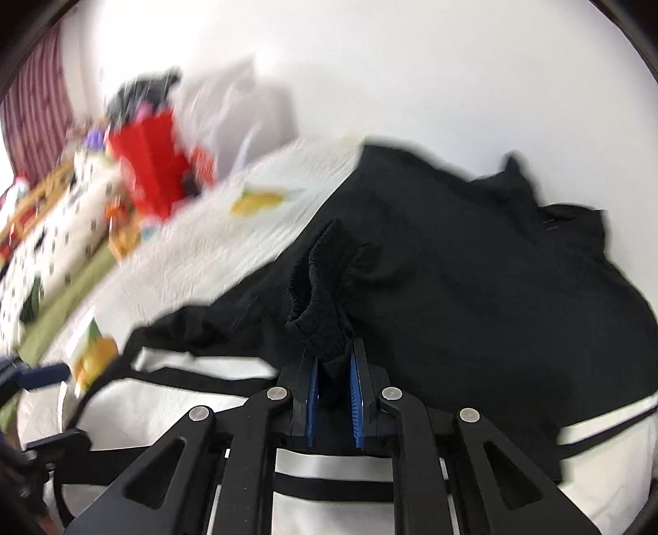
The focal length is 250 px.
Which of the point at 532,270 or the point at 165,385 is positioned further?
the point at 532,270

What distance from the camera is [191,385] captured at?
118mm

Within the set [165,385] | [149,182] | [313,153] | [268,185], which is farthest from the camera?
[149,182]

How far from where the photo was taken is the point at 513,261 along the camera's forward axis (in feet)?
0.550

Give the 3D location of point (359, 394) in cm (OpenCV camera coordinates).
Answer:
(0.9, 3.7, 7.6)

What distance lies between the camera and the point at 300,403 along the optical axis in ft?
0.236

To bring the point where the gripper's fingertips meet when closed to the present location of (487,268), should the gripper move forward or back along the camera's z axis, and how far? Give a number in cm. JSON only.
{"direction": "forward", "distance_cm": 3.5}

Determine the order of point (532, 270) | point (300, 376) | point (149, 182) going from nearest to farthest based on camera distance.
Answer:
point (300, 376)
point (532, 270)
point (149, 182)

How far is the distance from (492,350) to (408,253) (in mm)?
84

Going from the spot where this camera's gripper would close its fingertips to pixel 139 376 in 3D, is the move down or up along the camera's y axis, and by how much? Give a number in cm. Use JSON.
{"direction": "down", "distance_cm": 2.6}

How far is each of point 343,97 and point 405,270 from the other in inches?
13.88

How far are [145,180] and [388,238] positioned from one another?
0.519 m

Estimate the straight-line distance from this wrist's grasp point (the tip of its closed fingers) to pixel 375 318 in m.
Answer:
0.028

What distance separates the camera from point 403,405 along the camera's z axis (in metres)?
0.067

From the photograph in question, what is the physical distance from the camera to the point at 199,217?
0.215 m

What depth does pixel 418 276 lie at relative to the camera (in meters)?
0.157

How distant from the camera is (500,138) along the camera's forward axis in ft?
0.865

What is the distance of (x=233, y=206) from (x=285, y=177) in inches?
2.57

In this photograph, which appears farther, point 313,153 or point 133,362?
point 313,153

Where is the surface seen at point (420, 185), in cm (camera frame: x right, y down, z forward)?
(8.0, -8.4, 21.2)

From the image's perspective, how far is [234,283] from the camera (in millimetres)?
168

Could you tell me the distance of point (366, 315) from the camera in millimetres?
137

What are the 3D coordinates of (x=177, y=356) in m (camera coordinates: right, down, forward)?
(-0.093, 0.047, 0.128)

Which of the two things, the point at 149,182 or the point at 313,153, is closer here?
the point at 313,153

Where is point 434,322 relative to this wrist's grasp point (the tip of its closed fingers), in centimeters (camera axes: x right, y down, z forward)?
(5.8, -1.1, 0.9)

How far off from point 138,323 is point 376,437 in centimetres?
17.4

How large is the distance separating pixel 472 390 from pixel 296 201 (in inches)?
7.90
